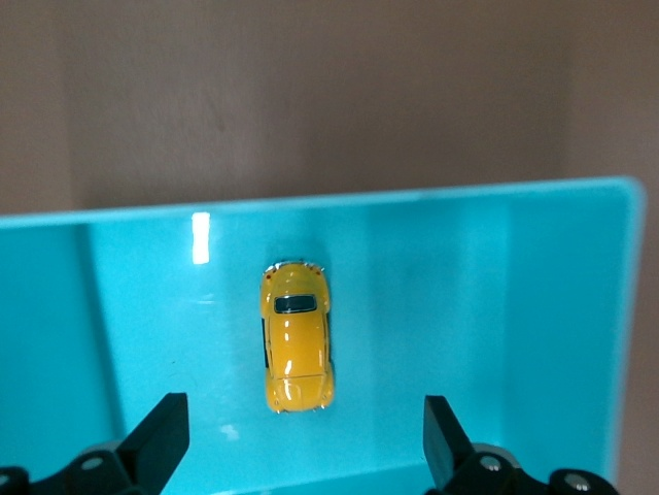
Q: What depth would a depth sensor at the camera report for pixel (74, 409) in centimeters? Say it as you would aloud.
A: Twenty-five centimetres.
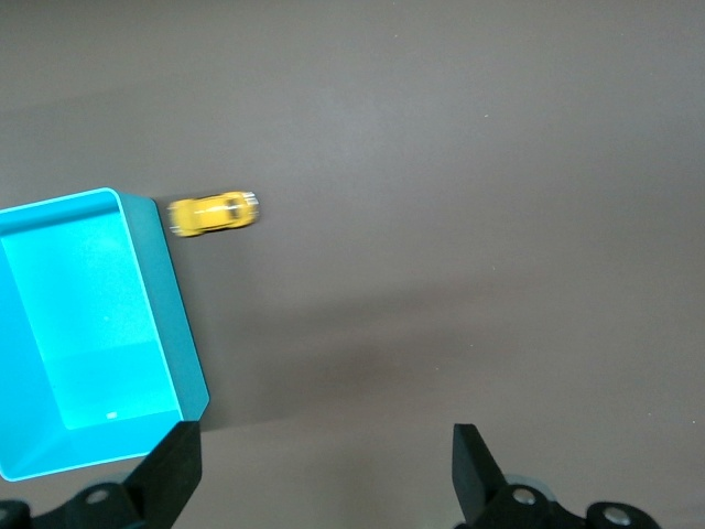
Q: What depth would a depth sensor at the camera report for pixel (565, 147) in centimeters? Say it as you would aloud.
A: Fifty-five centimetres.
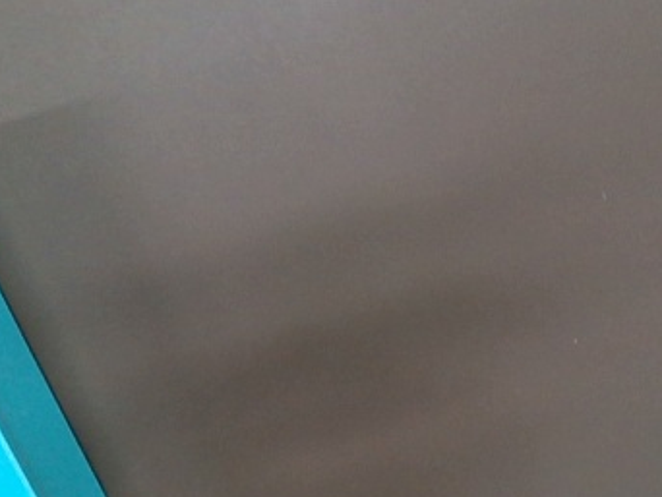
Q: What depth would a depth sensor at the camera report for pixel (130, 281) in centimeters? Say it as you would aloud.
A: Fifty-four centimetres.
